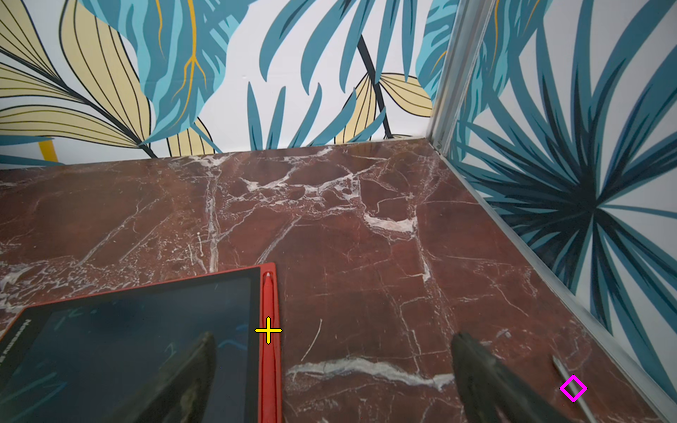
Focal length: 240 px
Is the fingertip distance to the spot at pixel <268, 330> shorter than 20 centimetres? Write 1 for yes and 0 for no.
1

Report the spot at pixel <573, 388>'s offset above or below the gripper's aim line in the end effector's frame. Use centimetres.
down: 9.8

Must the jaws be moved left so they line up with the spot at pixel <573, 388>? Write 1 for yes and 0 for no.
0

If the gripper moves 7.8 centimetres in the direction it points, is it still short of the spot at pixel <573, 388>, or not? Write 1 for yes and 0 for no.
0

